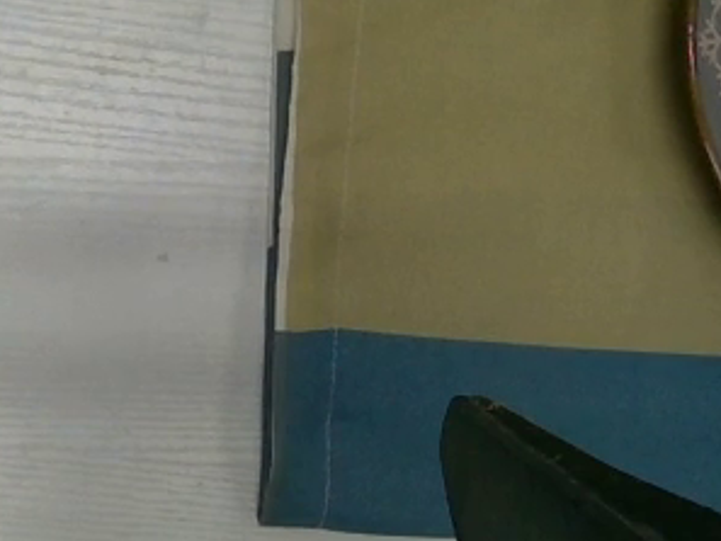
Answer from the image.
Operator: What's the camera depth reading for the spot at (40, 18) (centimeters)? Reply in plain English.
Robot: Somewhere near 27.5 cm.
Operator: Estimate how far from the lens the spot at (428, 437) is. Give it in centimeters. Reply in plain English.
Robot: Somewhere near 31.2 cm.
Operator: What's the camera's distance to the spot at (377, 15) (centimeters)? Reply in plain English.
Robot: The depth is 29.8 cm.
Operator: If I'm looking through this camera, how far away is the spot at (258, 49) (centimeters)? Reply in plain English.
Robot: About 29.2 cm from the camera.
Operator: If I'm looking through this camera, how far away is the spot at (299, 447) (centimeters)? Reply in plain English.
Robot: Roughly 30.0 cm.
